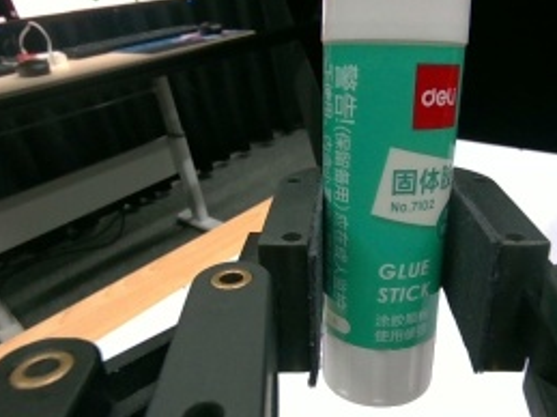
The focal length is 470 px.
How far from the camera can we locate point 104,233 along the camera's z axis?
204.9cm

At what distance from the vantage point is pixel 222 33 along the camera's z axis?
1432 mm

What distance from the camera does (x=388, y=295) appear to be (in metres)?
0.09

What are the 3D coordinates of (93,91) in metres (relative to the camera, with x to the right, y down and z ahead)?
(-0.390, -0.250, 1.081)

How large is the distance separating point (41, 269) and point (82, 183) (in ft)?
1.44

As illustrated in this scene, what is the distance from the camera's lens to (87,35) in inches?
71.19

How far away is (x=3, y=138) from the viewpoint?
69.48 inches

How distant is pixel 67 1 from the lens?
4.934 ft

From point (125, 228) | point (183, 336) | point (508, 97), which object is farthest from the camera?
point (125, 228)

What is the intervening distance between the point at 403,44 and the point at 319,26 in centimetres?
143.2

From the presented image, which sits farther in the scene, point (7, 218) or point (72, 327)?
point (7, 218)

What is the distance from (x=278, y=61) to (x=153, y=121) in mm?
824

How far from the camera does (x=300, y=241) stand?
0.07m

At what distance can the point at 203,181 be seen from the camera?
7.775 ft

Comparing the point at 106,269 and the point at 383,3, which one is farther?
the point at 106,269

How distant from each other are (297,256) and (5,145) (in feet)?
6.45

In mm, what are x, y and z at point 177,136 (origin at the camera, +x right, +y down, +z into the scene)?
(-358, -260, 1786)

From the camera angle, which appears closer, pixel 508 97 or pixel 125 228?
pixel 508 97

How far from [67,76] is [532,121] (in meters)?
1.02

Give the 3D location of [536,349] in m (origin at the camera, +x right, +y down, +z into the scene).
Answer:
(0.036, 0.020, 0.061)

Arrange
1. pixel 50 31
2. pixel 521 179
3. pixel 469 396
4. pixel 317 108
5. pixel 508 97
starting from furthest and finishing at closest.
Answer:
pixel 50 31
pixel 317 108
pixel 508 97
pixel 521 179
pixel 469 396

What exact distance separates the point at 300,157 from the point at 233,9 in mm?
769

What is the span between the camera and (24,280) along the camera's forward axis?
1820 millimetres
